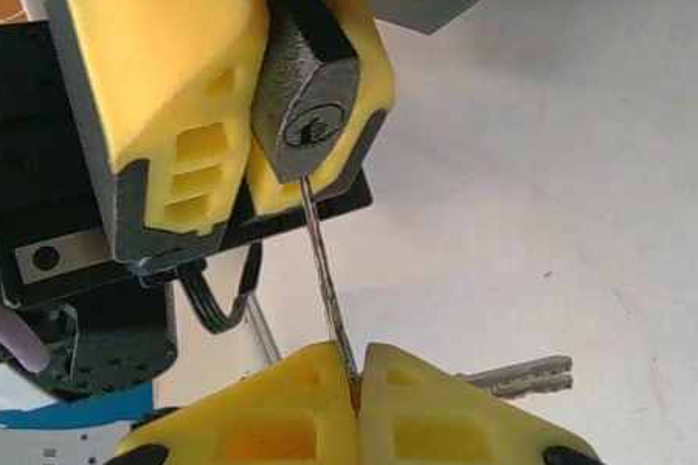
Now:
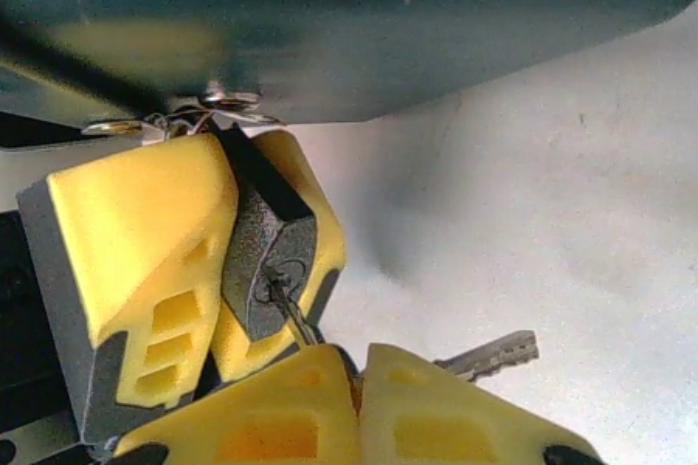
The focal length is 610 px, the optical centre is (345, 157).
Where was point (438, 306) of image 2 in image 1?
[561, 153]
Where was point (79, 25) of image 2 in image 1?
moved
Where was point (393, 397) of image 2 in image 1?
on the gripper
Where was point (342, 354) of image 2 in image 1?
on the gripper
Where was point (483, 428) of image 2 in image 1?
on the gripper
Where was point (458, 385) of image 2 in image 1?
on the gripper
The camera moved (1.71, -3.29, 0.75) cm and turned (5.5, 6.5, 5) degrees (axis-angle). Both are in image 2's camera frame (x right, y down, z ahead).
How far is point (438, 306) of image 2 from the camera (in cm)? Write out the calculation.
In image 1: (561, 153)
Lens distortion: small
With the camera's turn undone = (561, 153) rotated by (-5.5, -6.5, -5) degrees = (488, 196)
Disparity in y = 196 - 306 = -110 px
Pixels from centre = 196 - 157 = 39 px
Depth = (focal length * move down - pixels from centre * move ahead) / disparity = (610 * (-3.29) - 39 * 0.75) / (-110) = (-2006.9 - 29.25) / (-110) = -2036.15 / (-110) = 18.5 cm
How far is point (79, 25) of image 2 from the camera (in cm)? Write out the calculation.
In image 1: it moved, so can't triangulate
Estimated depth ~ 5.6 cm
